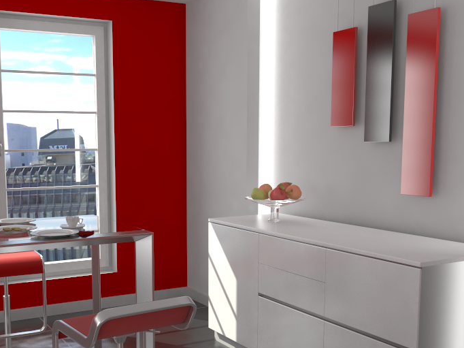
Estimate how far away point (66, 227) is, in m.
2.89
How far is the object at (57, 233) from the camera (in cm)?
267.0
